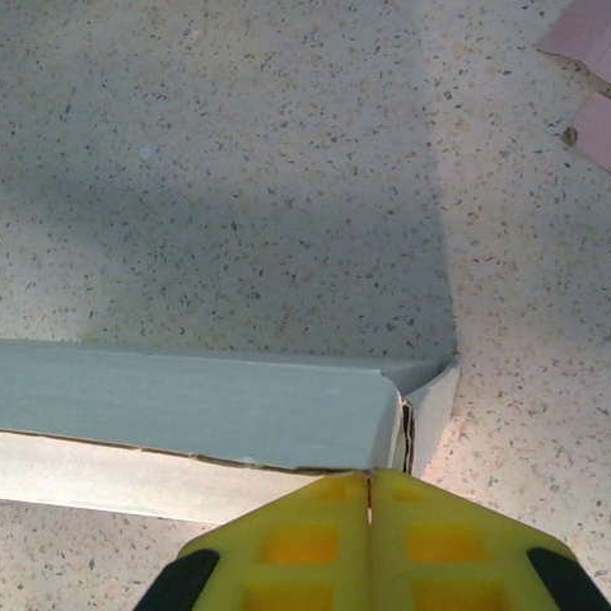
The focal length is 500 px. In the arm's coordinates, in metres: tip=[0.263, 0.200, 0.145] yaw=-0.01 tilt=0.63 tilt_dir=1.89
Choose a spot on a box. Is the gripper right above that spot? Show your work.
Box: pixel (199, 435)
Going straight down, the gripper lands at: (440, 427)
Error right in the image ≈ -0.036 m
Error up in the image ≈ 0.011 m
Image right, in the arm's axes = (cos(yaw), sin(yaw)) = (cos(-0.01), sin(-0.01)) = (1.000, -0.010)
Image up, in the arm's axes = (-sin(yaw), cos(yaw)) = (0.010, 1.000)
Move = error right · image right + error up · image up = -0.036 · (1.000, -0.010) + 0.011 · (0.010, 1.000) = (-0.036, 0.011) m
New position = tip + move = (0.263, 0.200) + (-0.036, 0.011) = (0.227, 0.211) m
Distance to move = √((-0.036)² + 0.011²) = 0.038 m
Lined up (within 0.02 m)? 0.038 ≥ 0.02, so no
